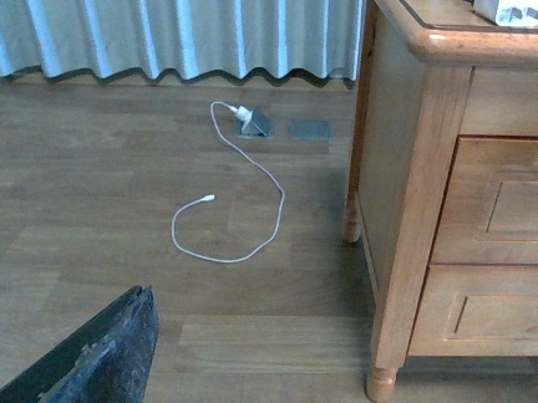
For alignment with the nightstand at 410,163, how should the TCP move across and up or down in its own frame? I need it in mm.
90 mm to the right, 123 mm down
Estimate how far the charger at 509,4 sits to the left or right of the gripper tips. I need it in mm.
149 mm to the right
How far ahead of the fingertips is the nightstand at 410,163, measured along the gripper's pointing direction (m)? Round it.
~0.34 m
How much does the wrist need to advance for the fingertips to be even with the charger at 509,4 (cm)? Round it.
~32 cm
